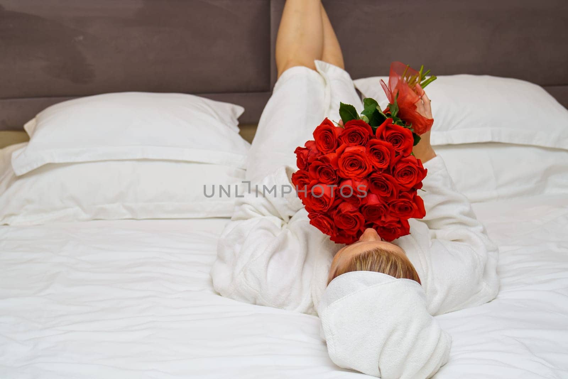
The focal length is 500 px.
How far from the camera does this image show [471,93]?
190 cm

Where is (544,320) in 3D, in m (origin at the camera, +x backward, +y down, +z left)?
(-1.03, 0.27, -0.53)

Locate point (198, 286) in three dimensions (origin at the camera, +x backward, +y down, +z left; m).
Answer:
(-1.26, 0.24, 0.21)

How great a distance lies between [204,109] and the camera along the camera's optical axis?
1.94 meters

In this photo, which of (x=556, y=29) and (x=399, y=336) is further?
(x=556, y=29)

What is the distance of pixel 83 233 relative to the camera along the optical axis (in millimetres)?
1570

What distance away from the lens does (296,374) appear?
88cm

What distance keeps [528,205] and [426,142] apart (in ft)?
2.18

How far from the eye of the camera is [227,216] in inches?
69.0

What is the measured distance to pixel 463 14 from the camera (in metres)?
2.23

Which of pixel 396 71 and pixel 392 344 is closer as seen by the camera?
pixel 392 344

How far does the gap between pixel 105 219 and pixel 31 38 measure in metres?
0.93

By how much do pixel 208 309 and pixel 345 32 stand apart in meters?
1.55

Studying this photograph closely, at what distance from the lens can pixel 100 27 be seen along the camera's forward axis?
2115 millimetres

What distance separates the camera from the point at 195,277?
51.3 inches

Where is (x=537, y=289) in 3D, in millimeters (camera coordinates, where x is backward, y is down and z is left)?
(-1169, 232, -589)

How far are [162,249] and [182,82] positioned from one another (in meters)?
1.02

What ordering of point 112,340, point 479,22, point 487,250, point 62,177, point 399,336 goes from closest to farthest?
1. point 399,336
2. point 112,340
3. point 487,250
4. point 62,177
5. point 479,22

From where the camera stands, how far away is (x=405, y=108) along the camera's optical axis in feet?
3.73

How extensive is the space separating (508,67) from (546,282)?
141cm

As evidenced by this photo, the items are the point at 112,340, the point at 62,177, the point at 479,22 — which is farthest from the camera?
the point at 479,22

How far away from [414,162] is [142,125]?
3.51 ft

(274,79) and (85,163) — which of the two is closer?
(85,163)
